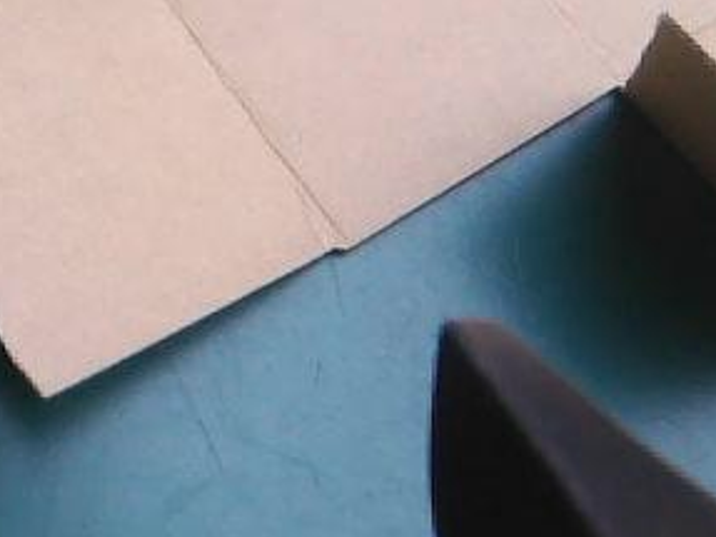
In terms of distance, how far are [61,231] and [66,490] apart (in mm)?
64

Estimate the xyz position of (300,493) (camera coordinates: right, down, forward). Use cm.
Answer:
(-1.5, 5.6, 32.2)

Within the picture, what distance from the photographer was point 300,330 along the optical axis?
13.16 inches

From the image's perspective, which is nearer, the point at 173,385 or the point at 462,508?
the point at 462,508

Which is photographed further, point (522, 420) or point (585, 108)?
point (585, 108)

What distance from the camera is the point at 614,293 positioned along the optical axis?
0.36 metres

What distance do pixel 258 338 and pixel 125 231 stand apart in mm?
47

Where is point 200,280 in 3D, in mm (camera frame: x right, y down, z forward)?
(-40, 4, 315)

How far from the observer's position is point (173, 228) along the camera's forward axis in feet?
1.05

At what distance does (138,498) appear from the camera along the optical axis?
312 millimetres

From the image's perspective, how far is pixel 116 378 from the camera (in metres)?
0.32

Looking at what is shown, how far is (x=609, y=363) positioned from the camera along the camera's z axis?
35.2 cm

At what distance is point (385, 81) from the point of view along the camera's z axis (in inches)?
14.22

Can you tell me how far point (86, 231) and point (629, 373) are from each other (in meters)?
0.15

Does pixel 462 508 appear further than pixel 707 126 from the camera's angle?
No

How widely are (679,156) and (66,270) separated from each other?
0.18 meters

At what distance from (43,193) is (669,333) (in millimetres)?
174

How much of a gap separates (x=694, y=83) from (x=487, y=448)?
260 millimetres

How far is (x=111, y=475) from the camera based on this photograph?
1.024 ft

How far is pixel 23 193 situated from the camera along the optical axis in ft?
0.99

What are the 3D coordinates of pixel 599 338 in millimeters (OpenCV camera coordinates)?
(64, 18, 353)
